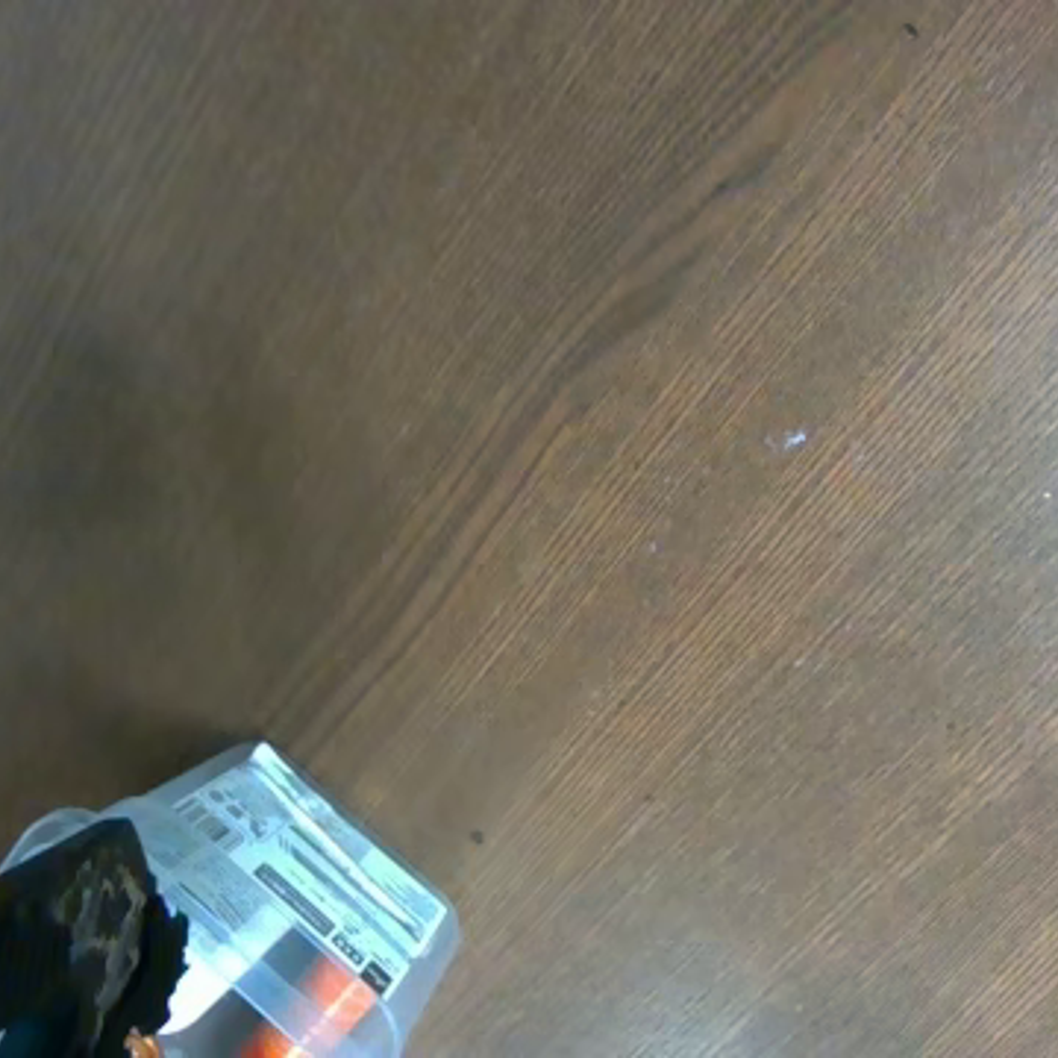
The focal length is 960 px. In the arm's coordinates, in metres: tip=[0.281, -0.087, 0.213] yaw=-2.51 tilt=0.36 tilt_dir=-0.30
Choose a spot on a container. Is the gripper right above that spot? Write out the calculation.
Container: pixel (327, 930)
Spot straight below the gripper: (761, 537)
Error right in the image ≈ -0.126 m
Error up in the image ≈ -0.120 m
Image right, in the arm's axes = (cos(yaw), sin(yaw)) = (cos(-2.51), sin(-2.51)) = (-0.807, -0.590)
Image up, in the arm's axes = (-sin(yaw), cos(yaw)) = (0.590, -0.807)
Move = error right × image right + error up × image up = -0.126 × (-0.807, -0.590) + (-0.120) × (0.590, -0.807) = (0.031, 0.171) m
Goal = tip + move = (0.281, -0.087) + (0.031, 0.171) = (0.312, 0.084) m
Length of the move = √(0.031² + 0.171²) = 0.174 m
Lined up (within 0.02 m)? 0.174 ≥ 0.02, so no
